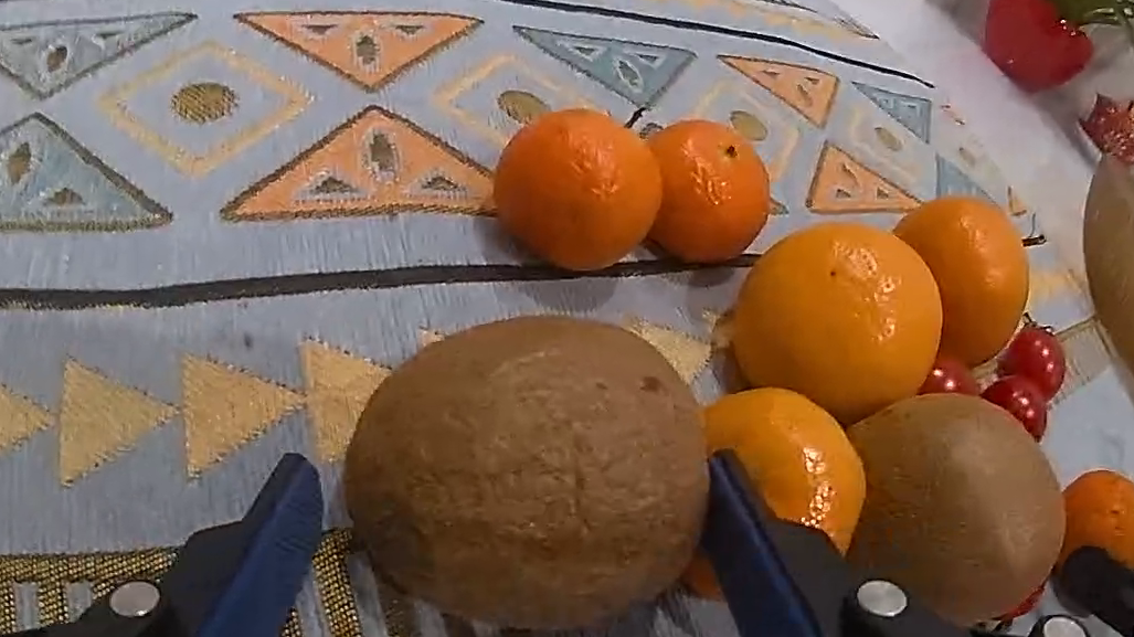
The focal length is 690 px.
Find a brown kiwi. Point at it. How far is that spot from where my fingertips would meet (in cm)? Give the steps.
Where the fingertips would meet: at (506, 473), depth ≈ 13.1 cm
Brown kiwi: at (528, 471), depth ≈ 9.6 cm
Forward = object depth - fingertip depth = 9.6 - 13.1 = -3.5 cm
Right of the fingertips ≈ 0.3 cm
Down from the fingertips ≈ -0.9 cm
Straight-line distance = √(forward² + right² + down²) = √((-3.5)² + 0.3² + (-0.9)²) = 3.6 cm
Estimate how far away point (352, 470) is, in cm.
10.8
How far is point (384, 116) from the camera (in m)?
0.195
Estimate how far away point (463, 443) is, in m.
0.097
